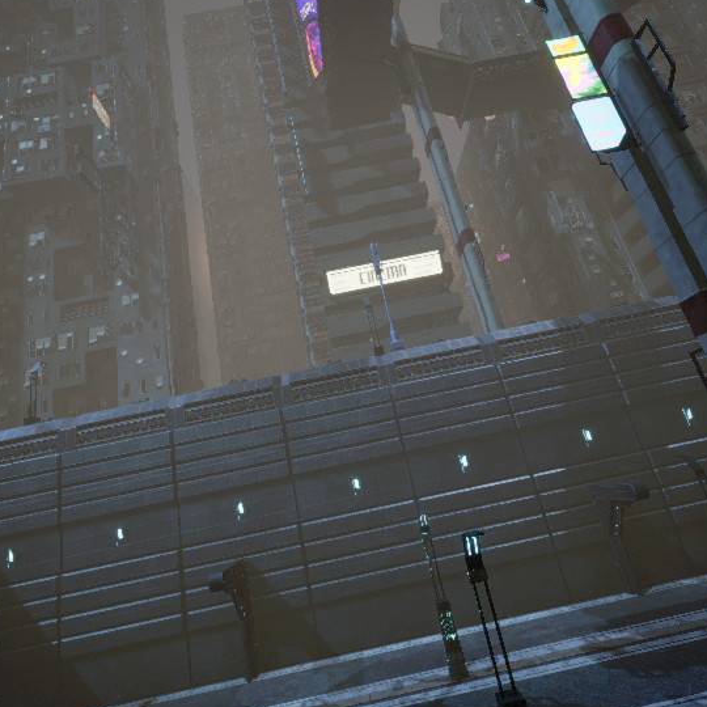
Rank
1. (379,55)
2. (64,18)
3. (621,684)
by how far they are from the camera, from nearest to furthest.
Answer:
(621,684)
(379,55)
(64,18)

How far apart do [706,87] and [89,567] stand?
68.4 m

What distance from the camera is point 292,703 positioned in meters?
15.4

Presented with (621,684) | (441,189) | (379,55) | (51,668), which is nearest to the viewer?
(621,684)

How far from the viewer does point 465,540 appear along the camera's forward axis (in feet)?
29.3

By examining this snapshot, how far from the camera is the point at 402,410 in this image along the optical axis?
2240 centimetres

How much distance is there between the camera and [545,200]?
40.2 m

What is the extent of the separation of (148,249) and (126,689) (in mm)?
36445

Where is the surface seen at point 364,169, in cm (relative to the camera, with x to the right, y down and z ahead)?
(108, -1810, 4154)

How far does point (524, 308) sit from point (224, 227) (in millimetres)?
50614

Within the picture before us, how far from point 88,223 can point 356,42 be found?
3220 cm

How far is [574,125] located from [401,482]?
41955 millimetres

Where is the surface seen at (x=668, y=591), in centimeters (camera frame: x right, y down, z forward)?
(1407, 1064, 1878)

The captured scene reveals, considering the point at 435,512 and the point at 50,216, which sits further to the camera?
the point at 50,216

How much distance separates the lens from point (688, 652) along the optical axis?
1345 centimetres

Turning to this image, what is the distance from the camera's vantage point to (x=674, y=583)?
19.6 metres

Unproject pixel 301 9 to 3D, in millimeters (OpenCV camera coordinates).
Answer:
(-5400, -35736, 43996)

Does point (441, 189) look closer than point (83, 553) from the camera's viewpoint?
No

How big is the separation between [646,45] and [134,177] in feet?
177

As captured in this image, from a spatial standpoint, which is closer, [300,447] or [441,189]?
[300,447]

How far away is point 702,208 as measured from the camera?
11209 millimetres

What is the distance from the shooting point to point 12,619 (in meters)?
19.7

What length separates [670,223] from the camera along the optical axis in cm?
1240
